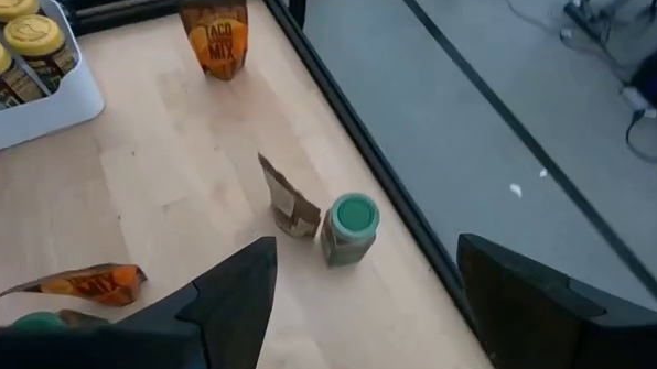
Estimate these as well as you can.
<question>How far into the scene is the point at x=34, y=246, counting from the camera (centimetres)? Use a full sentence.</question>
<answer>The point at x=34, y=246 lies at roughly 38.2 cm from the camera.</answer>
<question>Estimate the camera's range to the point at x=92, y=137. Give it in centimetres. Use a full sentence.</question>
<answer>The point at x=92, y=137 sits 44.8 cm from the camera.</answer>
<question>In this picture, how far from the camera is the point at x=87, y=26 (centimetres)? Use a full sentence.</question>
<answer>The range from the camera to the point at x=87, y=26 is 51.8 cm.</answer>
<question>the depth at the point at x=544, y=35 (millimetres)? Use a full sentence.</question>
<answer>The distance from the camera to the point at x=544, y=35 is 1984 mm.</answer>
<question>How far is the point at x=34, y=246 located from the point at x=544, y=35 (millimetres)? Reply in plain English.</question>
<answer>Straight-line distance, the point at x=34, y=246 to the point at x=544, y=35: 2385 mm.</answer>
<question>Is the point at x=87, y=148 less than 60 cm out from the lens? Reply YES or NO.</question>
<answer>YES</answer>
